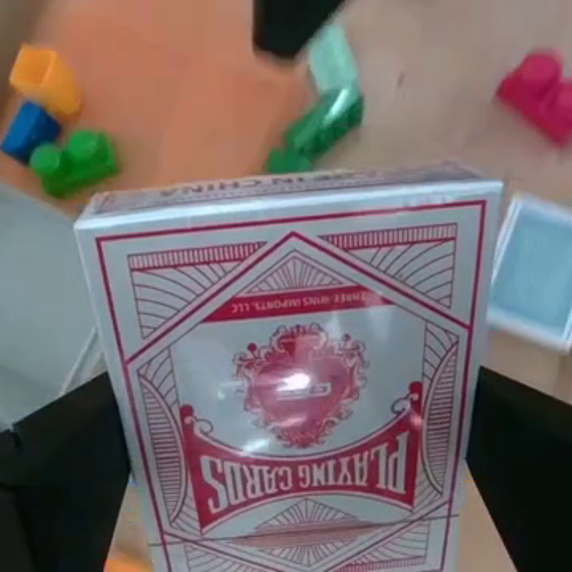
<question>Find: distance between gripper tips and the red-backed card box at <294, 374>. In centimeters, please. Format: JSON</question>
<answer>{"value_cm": 2.2}</answer>
